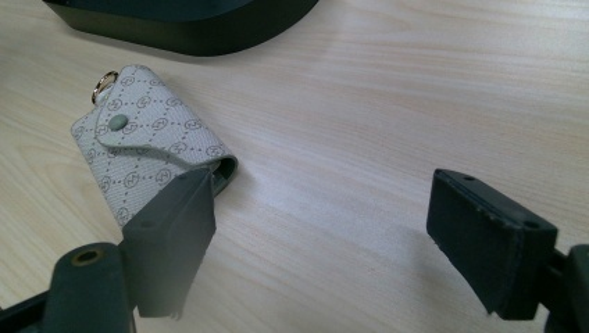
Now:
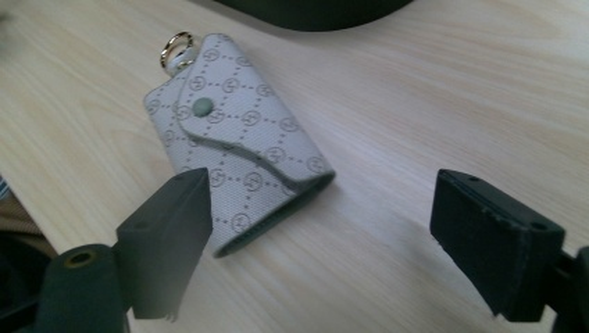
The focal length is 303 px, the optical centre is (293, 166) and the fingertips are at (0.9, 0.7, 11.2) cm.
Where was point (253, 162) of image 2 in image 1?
[163, 160]
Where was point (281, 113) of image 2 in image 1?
[186, 116]
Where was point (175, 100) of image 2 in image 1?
[96, 122]
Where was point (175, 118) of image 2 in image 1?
[96, 137]
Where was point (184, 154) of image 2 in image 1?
[104, 166]
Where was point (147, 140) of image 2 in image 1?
[79, 168]
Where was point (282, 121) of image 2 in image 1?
[187, 122]
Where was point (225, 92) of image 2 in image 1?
[139, 108]
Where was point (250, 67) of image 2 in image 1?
[162, 86]
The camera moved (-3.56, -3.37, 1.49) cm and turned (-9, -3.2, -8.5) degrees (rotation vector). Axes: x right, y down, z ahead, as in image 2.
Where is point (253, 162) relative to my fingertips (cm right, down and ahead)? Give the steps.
Match in image 1: (163, 160)
Lens distortion: small
Corrected for the turn = (163, 160) rotated by (9, 3.2, 8.5) degrees = (186, 95)
Disparity in x = 186 - 253 = -67 px
Pixels from centre = 186 - 293 = -107 px
Depth = (focal length · move right - pixels from centre · move ahead) / disparity = (303 · (-3.56) - (-107) · 1.49) / (-67) = (-1078.68 - (-159.43)) / (-67) = -919.25 / (-67) = 13.7 cm
Right of the camera = (x - centre x) · depth / focal length = (253 - 293) · 13.7 / 303 = -1.8 cm
Down from the camera = (y - centre y) · depth / focal length = (162 - 166) · 13.7 / 303 = -0.2 cm
From the fingertips = (right, down, depth) - fingertips = (-1.8, -0.2, 13.7) - (0.9, 0.7, 11.2) = (-2.7, -0.9, 2.5) cm
Would the fingertips close on that exact spot? no
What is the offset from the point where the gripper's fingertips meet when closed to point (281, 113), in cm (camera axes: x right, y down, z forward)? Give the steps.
Match in image 1: (186, 116)
Lens distortion: small
Corrected for the turn = (186, 116) rotated by (9, 3.2, 8.5) degrees = (213, 52)
Disparity in x = 213 - 281 = -68 px
Pixels from centre = 213 - 293 = -80 px
Depth = (focal length · move right - pixels from centre · move ahead) / disparity = (303 · (-3.56) - (-80) · 1.49) / (-68) = (-1078.68 - (-119.2)) / (-68) = -959.48 / (-68) = 14.1 cm
Right of the camera = (x - centre x) · depth / focal length = (281 - 293) · 14.1 / 303 = -0.6 cm
Down from the camera = (y - centre y) · depth / focal length = (113 - 166) · 14.1 / 303 = -2.5 cm
From the fingertips = (right, down, depth) - fingertips = (-0.6, -2.5, 14.1) - (0.9, 0.7, 11.2) = (-1.5, -3.2, 2.9) cm
Would the fingertips close on that exact spot? no
